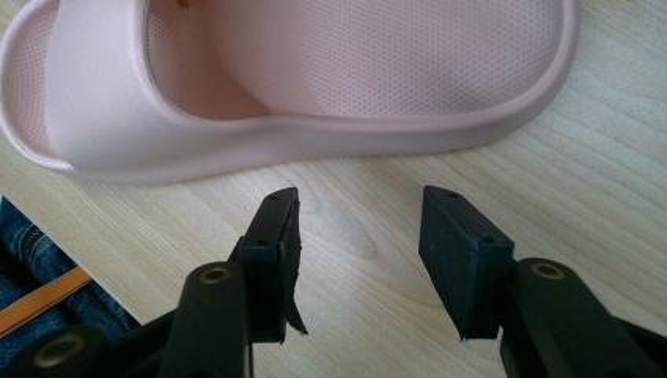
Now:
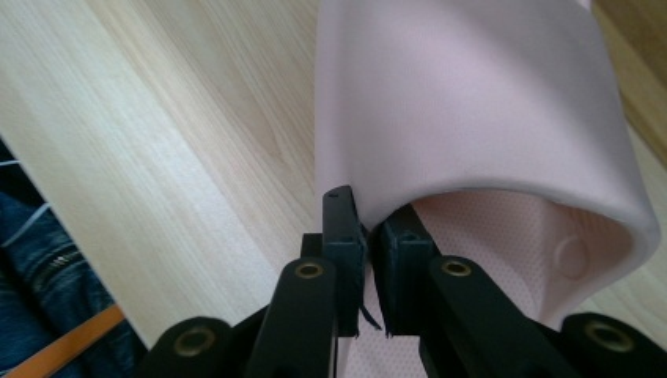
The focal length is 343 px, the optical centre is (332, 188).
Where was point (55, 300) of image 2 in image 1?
[39, 263]
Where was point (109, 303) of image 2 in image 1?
hidden
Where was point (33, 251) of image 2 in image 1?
[17, 230]
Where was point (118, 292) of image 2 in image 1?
[65, 240]
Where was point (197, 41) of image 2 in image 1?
out of view
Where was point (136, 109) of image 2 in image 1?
hidden
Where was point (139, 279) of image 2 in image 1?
[77, 224]
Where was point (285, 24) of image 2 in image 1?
out of view
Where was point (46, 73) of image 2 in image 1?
out of view
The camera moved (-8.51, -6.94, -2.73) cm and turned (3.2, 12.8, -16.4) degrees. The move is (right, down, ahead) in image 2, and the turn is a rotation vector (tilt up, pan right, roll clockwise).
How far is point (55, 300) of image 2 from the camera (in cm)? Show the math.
Same point in image 1: (39, 263)
Lens distortion: small
With the camera's turn undone = (39, 263) rotated by (-3.2, -12.8, 16.4) degrees = (-148, 183)
Shift in x = -148 − 55 = -203 px
Pixels from centre = -148 − 332 = -480 px
Depth = (focal length × move right − pixels from centre × move ahead) ÷ shift = (343 × (-8.51) − (-480) × (-2.73)) ÷ (-203) = (-2918.93 − 1310.4) ÷ (-203) = -4229.33 ÷ (-203) = 20.8 cm
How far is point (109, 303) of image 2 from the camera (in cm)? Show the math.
Same point in image 1: hidden, so can't triangulate
Depth by eye ≈ 22.1 cm
